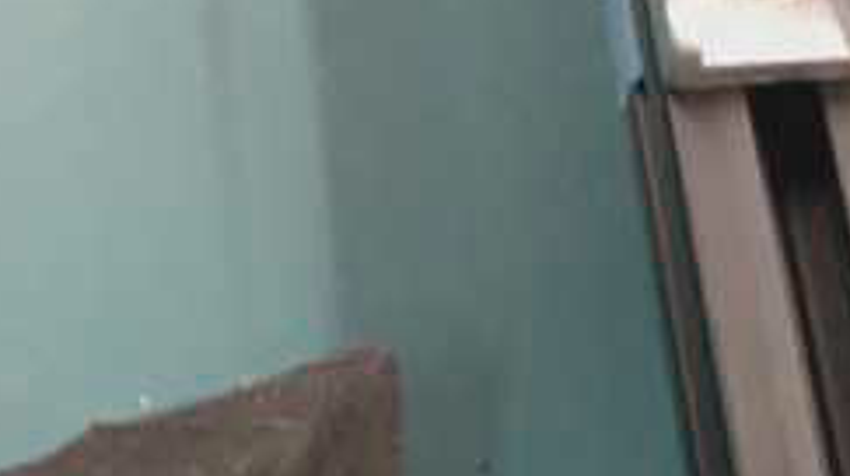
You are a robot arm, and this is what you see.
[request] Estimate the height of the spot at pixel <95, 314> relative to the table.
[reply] 0.0cm
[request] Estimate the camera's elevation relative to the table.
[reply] 17.9cm
